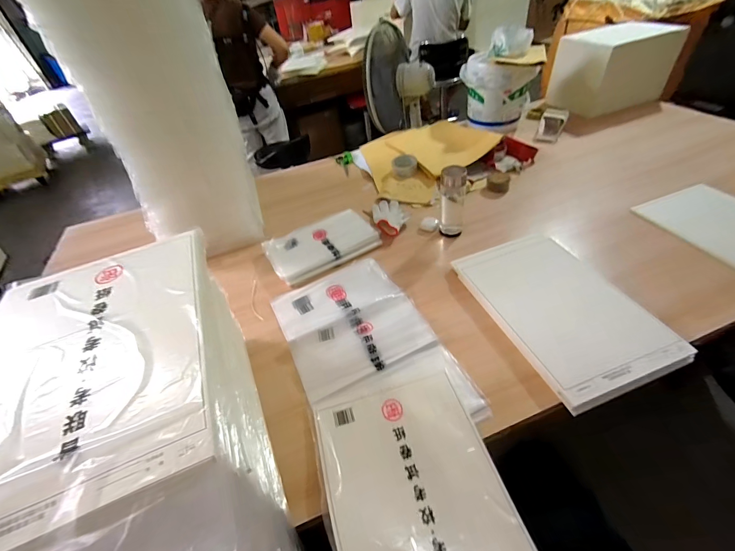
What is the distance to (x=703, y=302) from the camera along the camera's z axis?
737 mm

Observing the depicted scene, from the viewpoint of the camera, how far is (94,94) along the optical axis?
2.179ft

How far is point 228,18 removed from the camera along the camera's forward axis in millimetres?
1747

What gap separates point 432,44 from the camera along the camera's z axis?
7.296 ft

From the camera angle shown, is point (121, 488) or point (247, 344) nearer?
point (121, 488)

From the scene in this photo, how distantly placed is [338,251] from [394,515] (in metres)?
0.608

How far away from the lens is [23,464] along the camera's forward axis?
0.296 metres

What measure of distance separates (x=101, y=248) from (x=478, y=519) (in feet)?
3.373

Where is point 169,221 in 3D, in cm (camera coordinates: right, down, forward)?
(-53.5, -14.6, 90.8)

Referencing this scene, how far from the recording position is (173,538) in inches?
10.07

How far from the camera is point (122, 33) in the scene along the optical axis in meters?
0.644

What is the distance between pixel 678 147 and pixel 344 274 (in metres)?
1.263

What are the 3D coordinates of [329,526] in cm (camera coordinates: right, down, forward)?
(-5.2, 34.7, 46.4)

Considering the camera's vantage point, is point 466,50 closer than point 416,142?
No

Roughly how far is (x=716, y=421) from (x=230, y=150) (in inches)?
72.97

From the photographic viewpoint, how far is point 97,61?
0.641m

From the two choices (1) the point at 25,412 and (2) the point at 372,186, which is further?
(2) the point at 372,186

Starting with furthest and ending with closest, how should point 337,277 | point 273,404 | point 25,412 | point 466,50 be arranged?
1. point 466,50
2. point 337,277
3. point 273,404
4. point 25,412

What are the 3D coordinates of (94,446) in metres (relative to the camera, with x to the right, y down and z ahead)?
(-0.245, 0.153, 0.302)

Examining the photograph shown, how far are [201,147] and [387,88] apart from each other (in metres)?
0.910

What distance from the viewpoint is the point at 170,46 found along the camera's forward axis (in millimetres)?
695

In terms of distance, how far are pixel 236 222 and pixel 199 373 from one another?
0.694m

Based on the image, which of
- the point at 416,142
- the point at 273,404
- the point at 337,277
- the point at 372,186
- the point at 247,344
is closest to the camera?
the point at 273,404
